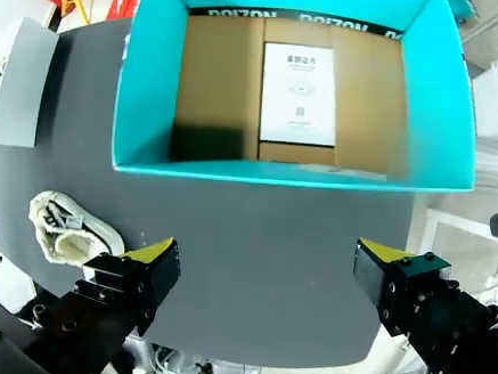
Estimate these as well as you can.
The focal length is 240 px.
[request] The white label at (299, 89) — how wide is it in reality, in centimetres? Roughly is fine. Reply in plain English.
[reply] Looks like 11 centimeters.
